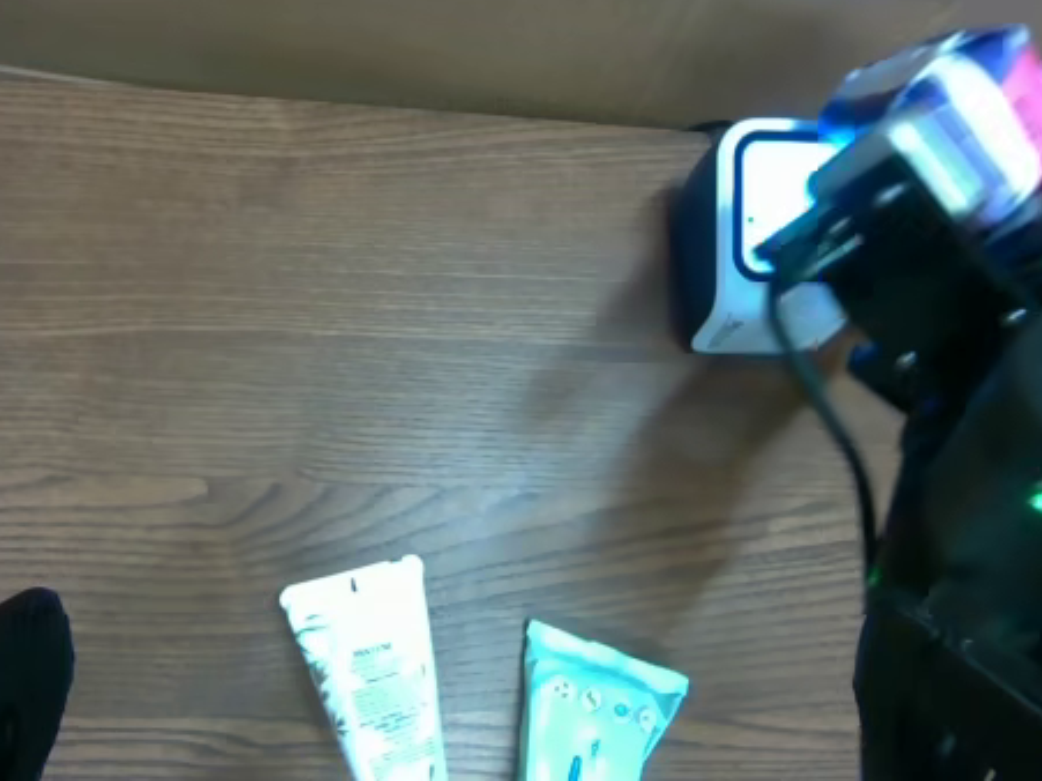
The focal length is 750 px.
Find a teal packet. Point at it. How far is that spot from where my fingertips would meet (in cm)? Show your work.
Where the fingertips would meet: at (442, 633), depth ≈ 9.5 cm
Teal packet: at (604, 698), depth ≈ 38.8 cm
Ahead = object depth - fingertip depth = 38.8 - 9.5 = 29.3 cm
Right of the fingertips ≈ 8.1 cm
Down from the fingertips ≈ 13.8 cm
Distance = √(ahead² + right² + down²) = √(29.3² + 8.1² + 13.8²) = 33.4 cm
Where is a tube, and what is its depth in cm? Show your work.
Location: (359, 611)
Edge pixels: (316, 682), (433, 666)
Size in pixels = √((433 - 316)² + (682 - 666)²) = 118 px
True size ≈ 5.9 cm
Depth = focal length · true size / size in pixels = 750 · 5.9 / 118 = 37.5 cm
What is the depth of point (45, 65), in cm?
48.2
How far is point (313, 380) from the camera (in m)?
0.444
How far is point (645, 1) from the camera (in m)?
0.421
